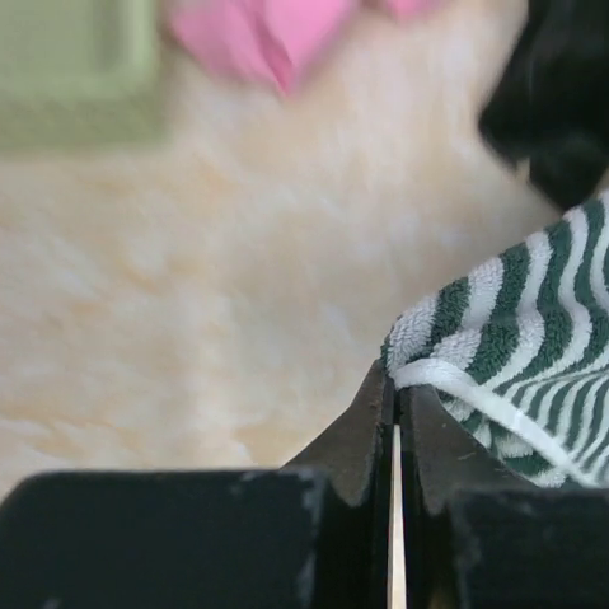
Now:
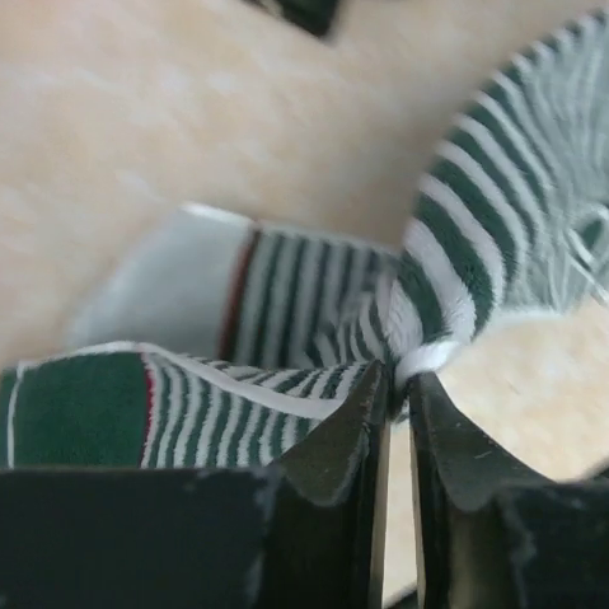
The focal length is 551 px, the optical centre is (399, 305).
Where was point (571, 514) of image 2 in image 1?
on the gripper
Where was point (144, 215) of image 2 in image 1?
[337, 352]
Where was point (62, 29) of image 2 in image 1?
[325, 151]
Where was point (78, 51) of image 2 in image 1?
[331, 174]
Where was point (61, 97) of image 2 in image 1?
[301, 215]
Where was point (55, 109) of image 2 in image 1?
[292, 226]
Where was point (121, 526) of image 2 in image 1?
on the gripper
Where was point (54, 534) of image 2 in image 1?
on the gripper
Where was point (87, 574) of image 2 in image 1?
on the gripper
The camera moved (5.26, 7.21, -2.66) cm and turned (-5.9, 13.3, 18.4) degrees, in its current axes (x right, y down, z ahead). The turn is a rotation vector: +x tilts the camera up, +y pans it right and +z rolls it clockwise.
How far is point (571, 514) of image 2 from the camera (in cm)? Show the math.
Same point in image 1: it moves with the camera, so can't triangulate
Depth ≈ 4.0 cm
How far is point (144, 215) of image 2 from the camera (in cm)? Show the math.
Same point in image 1: (337, 352)
Lens distortion: small
Without the rotation = (337, 352) rotated by (5.9, -13.3, -18.4) degrees = (215, 336)
Disparity in y = 336 - 215 = 121 px
Pixels from centre = 336 - 305 = 31 px
Depth = (focal length * move down - pixels from centre * move ahead) / disparity = (551 * 7.21 - 31 * (-2.66)) / 121 = (3972.71 - (-82.46)) / 121 = 4055.17 / 121 = 33.5 cm
